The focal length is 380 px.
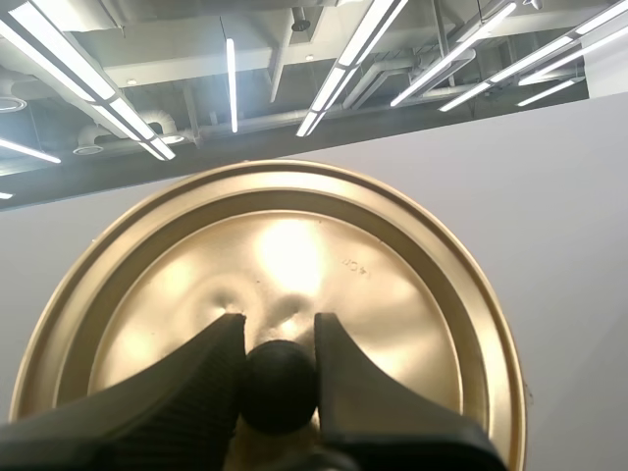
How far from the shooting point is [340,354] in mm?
93

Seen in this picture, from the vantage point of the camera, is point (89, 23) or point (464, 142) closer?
point (464, 142)

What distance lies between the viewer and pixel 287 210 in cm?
16.1

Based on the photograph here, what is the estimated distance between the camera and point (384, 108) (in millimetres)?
4356

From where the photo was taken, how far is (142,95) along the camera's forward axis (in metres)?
3.536

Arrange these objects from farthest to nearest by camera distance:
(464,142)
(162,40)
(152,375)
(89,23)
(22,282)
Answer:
1. (162,40)
2. (89,23)
3. (464,142)
4. (22,282)
5. (152,375)

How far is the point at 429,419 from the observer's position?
0.061 meters

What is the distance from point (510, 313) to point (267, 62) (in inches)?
137.91

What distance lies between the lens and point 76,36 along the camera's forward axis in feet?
8.911

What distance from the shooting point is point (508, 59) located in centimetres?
406.9

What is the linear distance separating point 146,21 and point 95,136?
155.9 centimetres

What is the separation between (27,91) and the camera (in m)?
3.427

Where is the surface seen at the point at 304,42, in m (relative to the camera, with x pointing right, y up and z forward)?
(-0.140, 1.632, 3.227)

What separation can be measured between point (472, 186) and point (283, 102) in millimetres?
3694

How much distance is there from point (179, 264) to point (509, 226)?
46.3 cm

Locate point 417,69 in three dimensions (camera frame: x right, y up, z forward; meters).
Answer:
(0.971, 1.668, 3.827)

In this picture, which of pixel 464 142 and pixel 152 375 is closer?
pixel 152 375

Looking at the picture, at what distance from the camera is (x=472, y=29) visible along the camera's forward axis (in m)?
3.222

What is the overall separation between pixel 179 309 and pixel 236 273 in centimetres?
2.5

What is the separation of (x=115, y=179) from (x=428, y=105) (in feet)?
11.616

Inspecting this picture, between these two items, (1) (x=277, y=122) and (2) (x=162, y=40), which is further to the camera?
(1) (x=277, y=122)

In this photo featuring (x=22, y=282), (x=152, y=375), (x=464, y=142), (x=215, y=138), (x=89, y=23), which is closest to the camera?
(x=152, y=375)

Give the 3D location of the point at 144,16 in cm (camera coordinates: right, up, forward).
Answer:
(-119.7, 148.2, 256.1)
